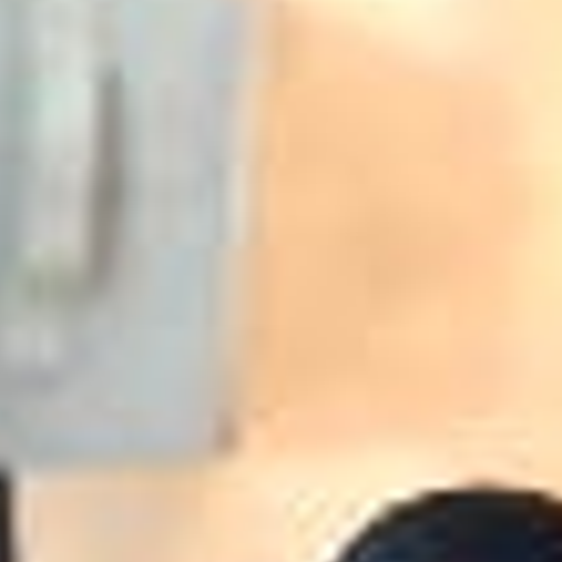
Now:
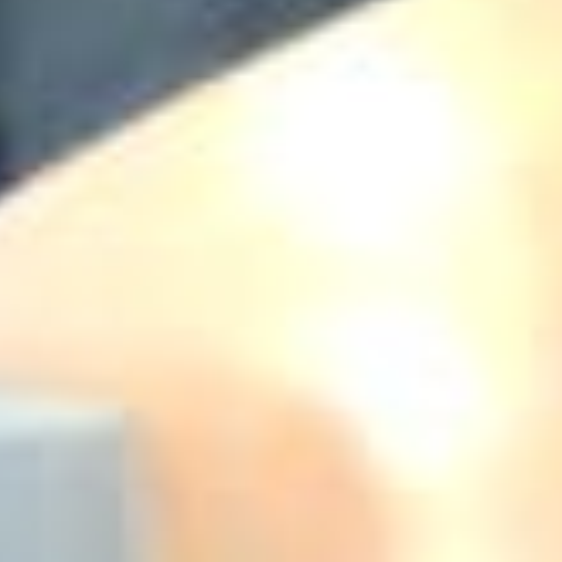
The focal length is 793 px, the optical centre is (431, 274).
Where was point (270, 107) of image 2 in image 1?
out of view
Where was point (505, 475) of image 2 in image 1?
out of view
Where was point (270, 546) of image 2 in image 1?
[394, 21]
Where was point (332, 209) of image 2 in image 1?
out of view
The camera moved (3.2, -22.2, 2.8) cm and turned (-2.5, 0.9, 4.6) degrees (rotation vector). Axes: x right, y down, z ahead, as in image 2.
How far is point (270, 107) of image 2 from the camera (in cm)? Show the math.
In image 1: out of view, so can't triangulate
Estimated depth ≈ 29.5 cm
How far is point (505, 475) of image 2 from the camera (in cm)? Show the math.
In image 1: out of view, so can't triangulate
Estimated depth ≈ 22.5 cm
